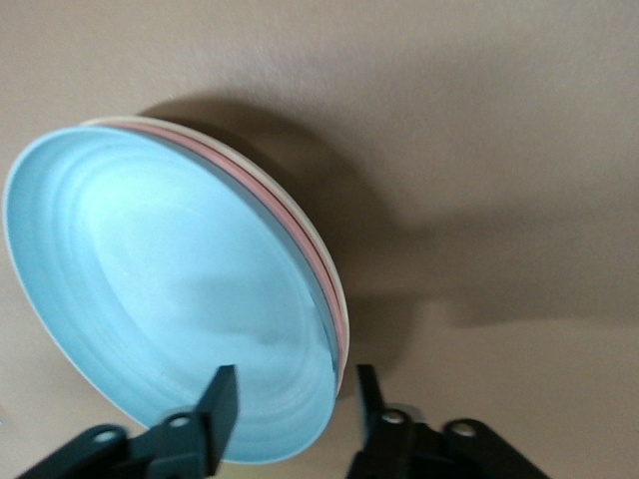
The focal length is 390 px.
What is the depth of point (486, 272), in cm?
17.7
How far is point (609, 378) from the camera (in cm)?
18.0
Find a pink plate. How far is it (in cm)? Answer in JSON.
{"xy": [300, 236], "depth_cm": 14.9}
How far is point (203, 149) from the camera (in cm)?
14.5
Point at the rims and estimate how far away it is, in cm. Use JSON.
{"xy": [296, 400], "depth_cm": 19.8}
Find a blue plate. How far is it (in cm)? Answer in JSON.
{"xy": [170, 289], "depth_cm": 21.0}
